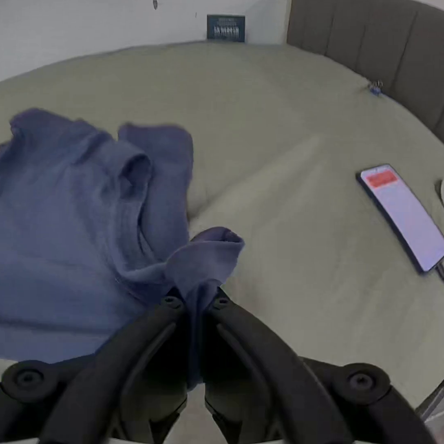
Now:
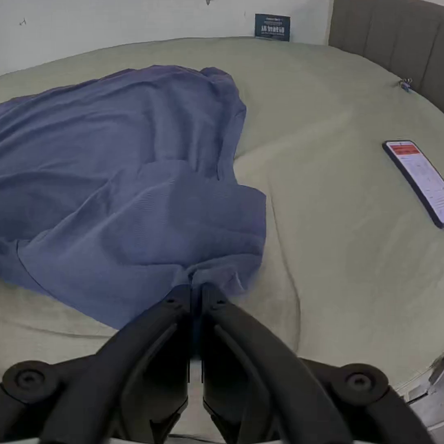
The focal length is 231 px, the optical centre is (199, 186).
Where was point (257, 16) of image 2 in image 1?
[209, 17]
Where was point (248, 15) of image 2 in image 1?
[199, 16]
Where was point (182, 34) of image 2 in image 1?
[130, 43]
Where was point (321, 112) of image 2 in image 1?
[285, 141]
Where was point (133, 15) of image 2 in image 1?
[77, 26]
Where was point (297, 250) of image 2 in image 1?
hidden
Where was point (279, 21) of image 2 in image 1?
[233, 22]
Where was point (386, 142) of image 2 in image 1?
[360, 172]
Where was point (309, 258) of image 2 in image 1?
hidden
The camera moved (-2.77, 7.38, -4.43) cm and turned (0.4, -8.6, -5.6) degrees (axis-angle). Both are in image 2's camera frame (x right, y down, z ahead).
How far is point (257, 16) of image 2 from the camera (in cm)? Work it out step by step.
In image 1: (209, 17)
Lens distortion: too large to triangulate
Depth by eye: about 87.2 cm
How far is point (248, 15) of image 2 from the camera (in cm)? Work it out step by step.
In image 1: (199, 16)
Lens distortion: too large to triangulate
Depth by eye: about 87.1 cm
